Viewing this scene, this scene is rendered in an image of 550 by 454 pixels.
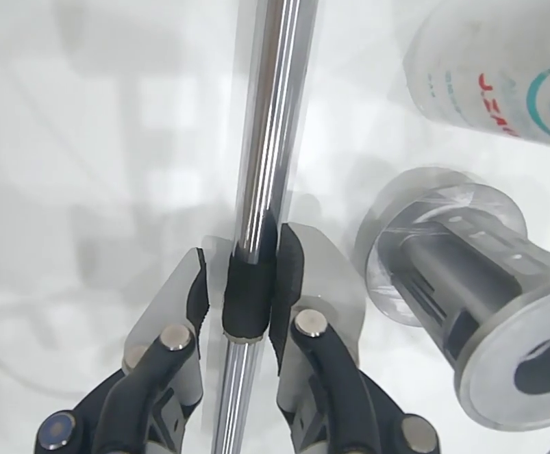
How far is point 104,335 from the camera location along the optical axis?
149 mm

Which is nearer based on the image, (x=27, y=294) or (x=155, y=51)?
(x=155, y=51)

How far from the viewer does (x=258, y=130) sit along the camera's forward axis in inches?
4.25

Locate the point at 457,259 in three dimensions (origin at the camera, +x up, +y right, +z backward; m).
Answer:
(-0.010, 0.052, -0.098)

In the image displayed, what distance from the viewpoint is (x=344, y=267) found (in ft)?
0.33

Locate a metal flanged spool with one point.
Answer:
(497, 320)

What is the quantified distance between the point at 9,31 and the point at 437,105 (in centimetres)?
13.7

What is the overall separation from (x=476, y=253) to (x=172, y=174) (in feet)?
0.33

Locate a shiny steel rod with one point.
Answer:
[284,81]

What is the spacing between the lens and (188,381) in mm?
80

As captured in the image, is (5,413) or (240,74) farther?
(5,413)

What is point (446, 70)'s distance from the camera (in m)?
0.09

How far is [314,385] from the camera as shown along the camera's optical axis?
77 mm

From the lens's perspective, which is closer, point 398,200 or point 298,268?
point 298,268

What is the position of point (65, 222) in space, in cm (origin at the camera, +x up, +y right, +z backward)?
(0.0, -8.4, -12.6)

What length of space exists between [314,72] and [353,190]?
4.4 centimetres

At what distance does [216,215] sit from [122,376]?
6.6 centimetres

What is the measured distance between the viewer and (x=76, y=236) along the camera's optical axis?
0.421ft

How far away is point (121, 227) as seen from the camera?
0.13 m
